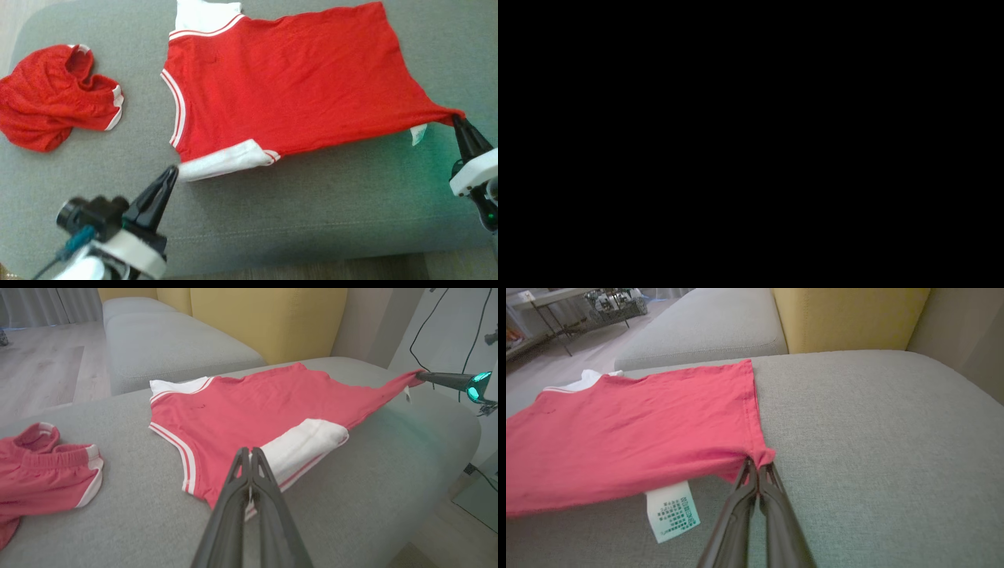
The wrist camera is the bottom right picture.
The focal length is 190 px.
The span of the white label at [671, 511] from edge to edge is 4.1 centimetres.
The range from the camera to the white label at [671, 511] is 16.8 centimetres.
